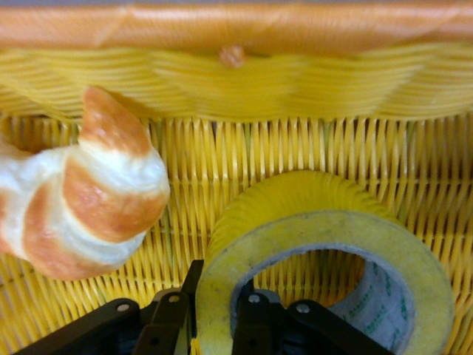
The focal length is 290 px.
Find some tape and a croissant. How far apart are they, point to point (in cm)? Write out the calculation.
Tape: pixel (299, 212), depth ≈ 11.1 cm
Croissant: pixel (81, 203), depth ≈ 11.3 cm
Offset in the image plane ≈ 8.6 cm
Depth offset = 11.3 - 11.1 = 0.2 cm
Total distance = sqrt(offset in the image plane^2 + depth offset^2) = sqrt(8.6^2 + 0.2^2) = 8.6 cm
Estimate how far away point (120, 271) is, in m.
0.176
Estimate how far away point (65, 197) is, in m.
0.115
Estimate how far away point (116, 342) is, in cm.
10.5
